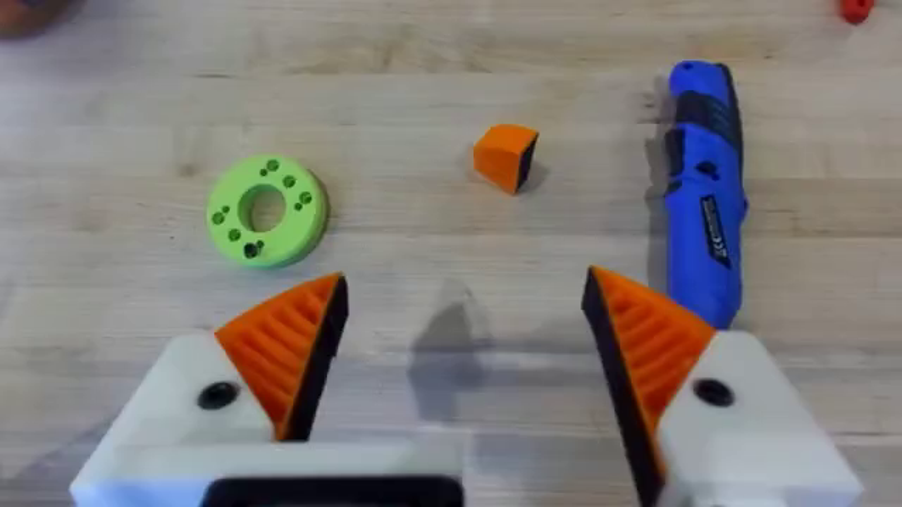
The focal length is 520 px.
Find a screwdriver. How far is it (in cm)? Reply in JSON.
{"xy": [703, 190], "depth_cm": 36.0}
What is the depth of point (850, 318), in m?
0.380
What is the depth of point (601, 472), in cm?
36.8
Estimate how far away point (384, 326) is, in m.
0.394
